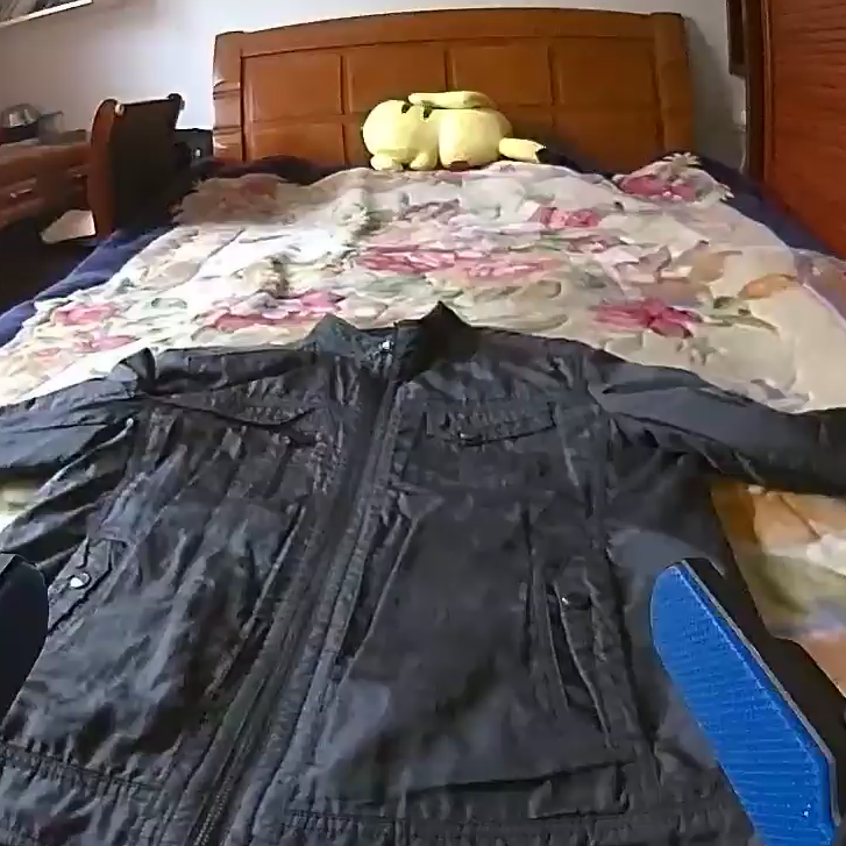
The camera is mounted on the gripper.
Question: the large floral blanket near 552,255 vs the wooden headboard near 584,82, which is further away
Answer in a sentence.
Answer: Of the large floral blanket near 552,255 and the wooden headboard near 584,82, the one sitting further away is the wooden headboard.

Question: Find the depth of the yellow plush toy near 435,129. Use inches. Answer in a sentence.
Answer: The yellow plush toy near 435,129 lies at roughly 69.7 inches from the camera.

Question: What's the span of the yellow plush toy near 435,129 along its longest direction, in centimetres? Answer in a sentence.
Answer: Taking its longest dimension, the yellow plush toy near 435,129 measures about 38.2 centimetres.

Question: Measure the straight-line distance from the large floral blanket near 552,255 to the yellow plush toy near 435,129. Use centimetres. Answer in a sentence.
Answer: The 3D distance between the large floral blanket near 552,255 and the yellow plush toy near 435,129 comes to 74.3 centimetres.

